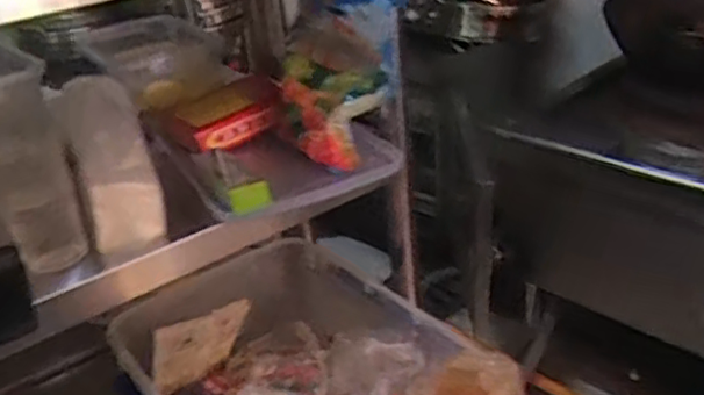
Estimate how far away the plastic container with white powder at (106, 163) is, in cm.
73.2
